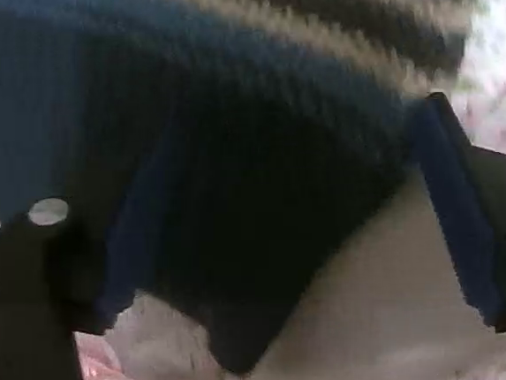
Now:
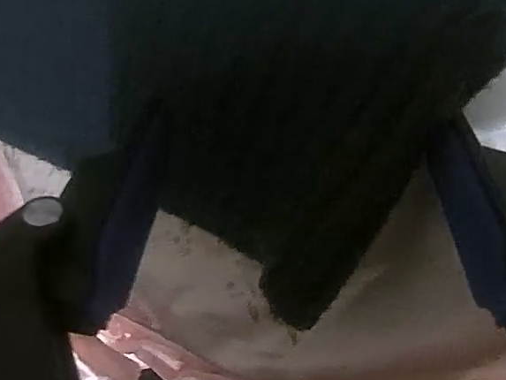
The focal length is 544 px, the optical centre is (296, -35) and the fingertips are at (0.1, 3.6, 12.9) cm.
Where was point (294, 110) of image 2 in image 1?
[222, 219]
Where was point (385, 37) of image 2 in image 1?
[289, 173]
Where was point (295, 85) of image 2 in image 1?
[222, 201]
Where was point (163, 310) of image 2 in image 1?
[124, 354]
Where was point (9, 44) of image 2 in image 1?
out of view
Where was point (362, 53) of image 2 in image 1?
[271, 183]
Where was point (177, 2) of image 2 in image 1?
[129, 130]
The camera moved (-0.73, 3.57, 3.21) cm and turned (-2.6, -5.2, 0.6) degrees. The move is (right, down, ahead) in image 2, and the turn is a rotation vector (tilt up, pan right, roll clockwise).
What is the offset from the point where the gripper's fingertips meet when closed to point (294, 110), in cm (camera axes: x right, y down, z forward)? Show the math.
In image 1: (222, 219)
Lens distortion: too large to triangulate
Depth by eye: about 12.0 cm
Right of the camera = (x - centre x) * depth / focal length = (294 - 296) * 12.0 / 544 = 0.0 cm
Down from the camera = (y - centre y) * depth / focal length = (110 - (-35)) * 12.0 / 544 = 3.2 cm
Offset = (right, down, depth) - fingertips = (0.0, 3.2, 12.0) - (0.1, 3.6, 12.9) = (-0.1, -0.4, -0.9) cm
Between the fingers? yes
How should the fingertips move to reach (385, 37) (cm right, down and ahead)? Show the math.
In image 1: (289, 173)
Lens distortion: too large to triangulate
Depth by eye: about 11.0 cm
Right of the camera = (x - centre x) * depth / focal length = (385 - 296) * 11.0 / 544 = 1.8 cm
Down from the camera = (y - centre y) * depth / focal length = (37 - (-35)) * 11.0 / 544 = 1.5 cm
Offset = (right, down, depth) - fingertips = (1.8, 1.5, 11.0) - (0.1, 3.6, 12.9) = (1.7, -2.1, -1.9) cm
Between the fingers? no
